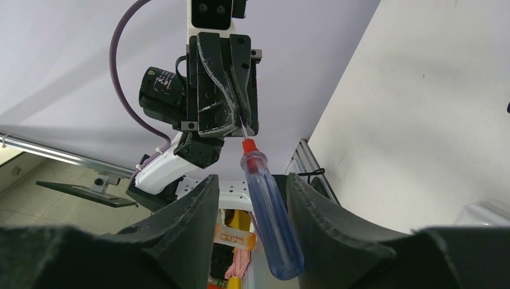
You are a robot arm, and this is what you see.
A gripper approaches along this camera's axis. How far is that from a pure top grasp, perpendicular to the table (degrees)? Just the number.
79
